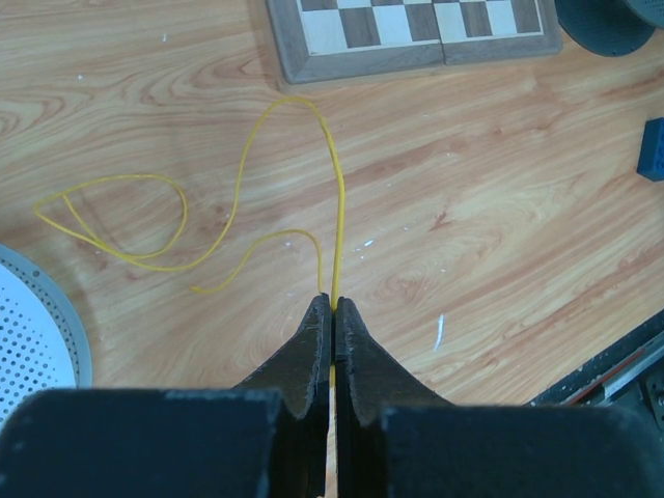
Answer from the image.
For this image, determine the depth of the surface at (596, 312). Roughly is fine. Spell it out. forty-eight centimetres
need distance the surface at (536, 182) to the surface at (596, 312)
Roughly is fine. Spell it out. sixteen centimetres
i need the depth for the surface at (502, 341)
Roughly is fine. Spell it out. forty-three centimetres
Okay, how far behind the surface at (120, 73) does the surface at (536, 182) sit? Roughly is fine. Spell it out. thirteen centimetres
